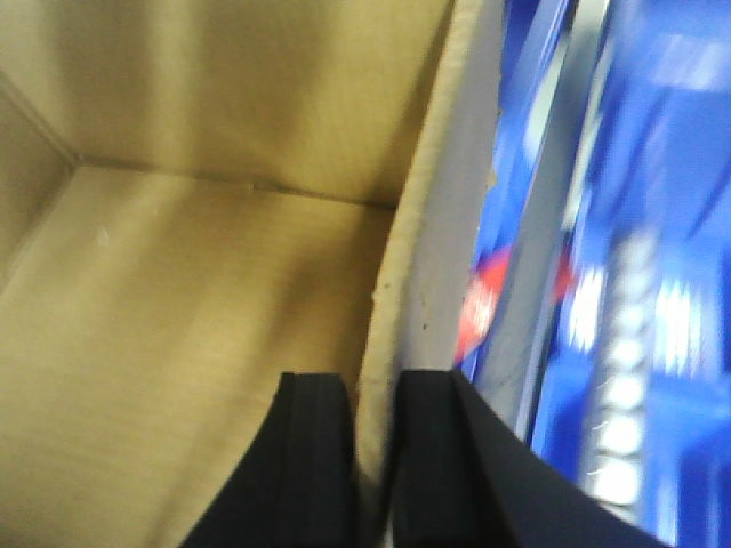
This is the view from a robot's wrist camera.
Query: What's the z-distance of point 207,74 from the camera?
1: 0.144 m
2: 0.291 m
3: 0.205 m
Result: 2
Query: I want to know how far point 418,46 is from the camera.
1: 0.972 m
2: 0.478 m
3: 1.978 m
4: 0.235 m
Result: 4
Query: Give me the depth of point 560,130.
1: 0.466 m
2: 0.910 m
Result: 1
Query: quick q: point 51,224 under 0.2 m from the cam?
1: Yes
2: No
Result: 2
